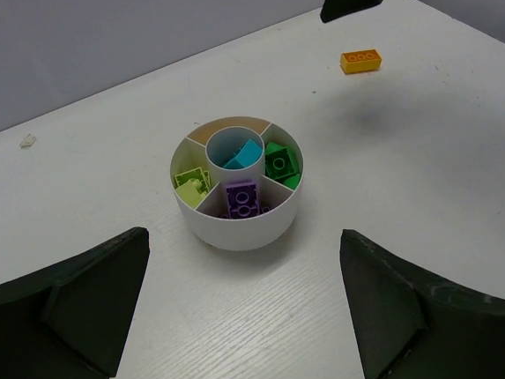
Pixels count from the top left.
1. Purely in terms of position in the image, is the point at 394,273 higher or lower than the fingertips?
Lower.
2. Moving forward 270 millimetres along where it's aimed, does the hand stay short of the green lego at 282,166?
No.
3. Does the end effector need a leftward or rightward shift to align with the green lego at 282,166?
Right.
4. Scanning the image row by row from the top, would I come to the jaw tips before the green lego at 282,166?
No.
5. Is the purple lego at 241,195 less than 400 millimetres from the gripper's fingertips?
Yes.
